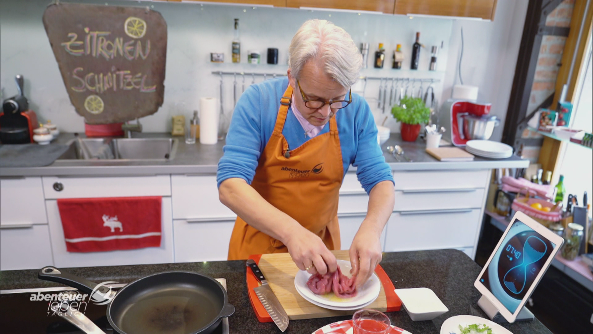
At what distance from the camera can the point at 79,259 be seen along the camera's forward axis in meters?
2.24

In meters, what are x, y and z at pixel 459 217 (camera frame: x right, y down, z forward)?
(1.06, 0.33, 2.65)

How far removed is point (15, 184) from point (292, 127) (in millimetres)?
1586

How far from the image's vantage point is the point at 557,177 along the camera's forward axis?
291cm

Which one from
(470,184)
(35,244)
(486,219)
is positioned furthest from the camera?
(486,219)

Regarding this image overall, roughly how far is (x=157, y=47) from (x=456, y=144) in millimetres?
2023

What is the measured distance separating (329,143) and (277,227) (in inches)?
15.5

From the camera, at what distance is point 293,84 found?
1.16 m

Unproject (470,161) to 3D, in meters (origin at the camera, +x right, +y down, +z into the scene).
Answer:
(1.07, -0.04, 2.49)

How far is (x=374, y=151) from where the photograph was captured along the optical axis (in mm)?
1403

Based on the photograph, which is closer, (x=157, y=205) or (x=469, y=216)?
(x=157, y=205)

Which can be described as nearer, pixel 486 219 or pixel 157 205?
pixel 157 205

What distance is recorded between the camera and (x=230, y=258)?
153 centimetres

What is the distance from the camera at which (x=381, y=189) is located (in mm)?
1329

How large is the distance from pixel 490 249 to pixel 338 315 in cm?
244

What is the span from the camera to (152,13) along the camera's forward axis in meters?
2.35

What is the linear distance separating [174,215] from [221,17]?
129 centimetres

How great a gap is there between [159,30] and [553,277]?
2.70 metres

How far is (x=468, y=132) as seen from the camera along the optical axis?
2.79 metres

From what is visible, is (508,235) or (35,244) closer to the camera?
(508,235)

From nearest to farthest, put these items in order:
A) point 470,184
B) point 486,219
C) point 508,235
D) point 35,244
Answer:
1. point 508,235
2. point 35,244
3. point 470,184
4. point 486,219

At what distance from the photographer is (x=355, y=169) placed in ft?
7.84

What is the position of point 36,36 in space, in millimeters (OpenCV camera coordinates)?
(-1571, -788, 2455)
